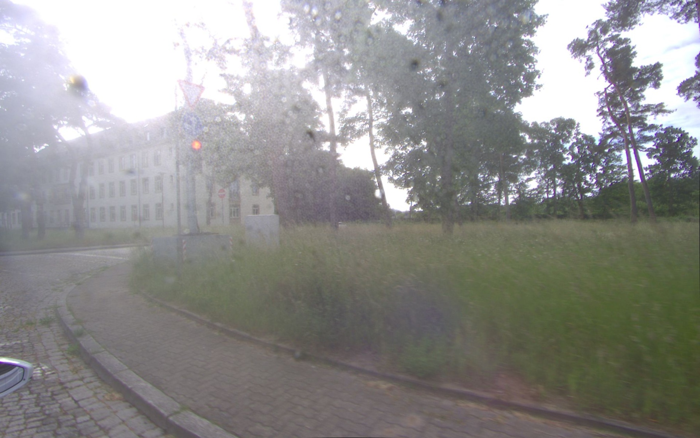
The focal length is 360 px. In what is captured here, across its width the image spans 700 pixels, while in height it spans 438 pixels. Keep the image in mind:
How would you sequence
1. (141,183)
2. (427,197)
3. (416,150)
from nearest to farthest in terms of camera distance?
(416,150) → (427,197) → (141,183)

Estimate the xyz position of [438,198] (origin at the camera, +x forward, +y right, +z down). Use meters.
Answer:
(20.43, 5.03, -1.51)

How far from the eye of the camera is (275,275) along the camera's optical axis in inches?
220

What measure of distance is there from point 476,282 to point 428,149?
1714 centimetres

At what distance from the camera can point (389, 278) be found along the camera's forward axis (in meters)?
3.98

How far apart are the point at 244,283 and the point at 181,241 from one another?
93.0 inches

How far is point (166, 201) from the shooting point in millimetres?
47462

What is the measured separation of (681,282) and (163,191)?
173 feet

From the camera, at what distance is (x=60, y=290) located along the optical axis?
8805 millimetres

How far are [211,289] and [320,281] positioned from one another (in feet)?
8.50

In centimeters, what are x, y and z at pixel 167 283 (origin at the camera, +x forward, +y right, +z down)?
(702, -359, 109)

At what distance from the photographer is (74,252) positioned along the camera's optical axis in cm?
2033

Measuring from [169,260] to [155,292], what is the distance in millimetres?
1610

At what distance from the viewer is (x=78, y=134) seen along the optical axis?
24.0 meters

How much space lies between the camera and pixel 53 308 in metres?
6.83

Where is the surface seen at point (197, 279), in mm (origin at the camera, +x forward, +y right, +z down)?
(6830, -2910, 986)

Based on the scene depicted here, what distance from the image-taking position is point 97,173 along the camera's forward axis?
56.6m

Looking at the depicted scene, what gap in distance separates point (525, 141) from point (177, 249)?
15.6 meters

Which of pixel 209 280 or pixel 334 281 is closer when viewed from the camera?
pixel 334 281

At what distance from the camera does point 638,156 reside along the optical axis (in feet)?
116

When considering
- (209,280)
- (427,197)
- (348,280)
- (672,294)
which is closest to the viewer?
(672,294)

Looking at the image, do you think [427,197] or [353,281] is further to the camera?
[427,197]

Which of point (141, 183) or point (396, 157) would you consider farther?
point (141, 183)
